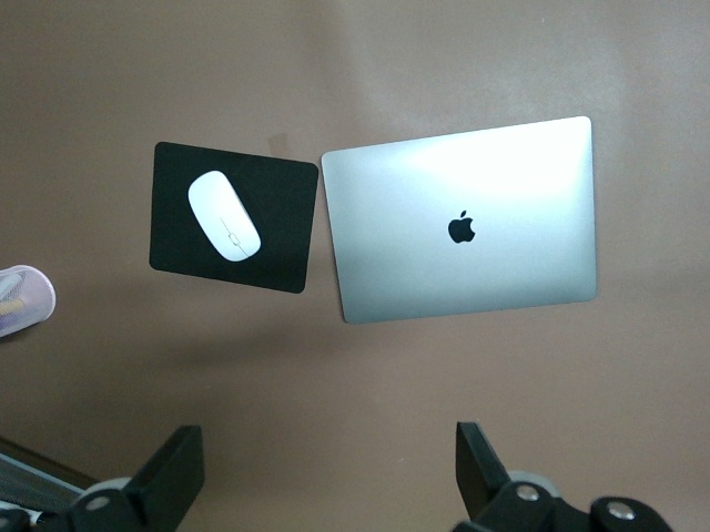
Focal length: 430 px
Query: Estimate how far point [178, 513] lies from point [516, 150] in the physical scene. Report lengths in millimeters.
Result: 470 millimeters.
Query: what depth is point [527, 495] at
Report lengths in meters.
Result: 0.102 meters.
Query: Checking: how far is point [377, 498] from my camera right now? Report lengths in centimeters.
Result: 59.2 centimeters.
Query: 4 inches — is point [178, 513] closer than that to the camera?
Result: No.
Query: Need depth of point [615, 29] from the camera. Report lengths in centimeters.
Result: 45.3 centimeters.
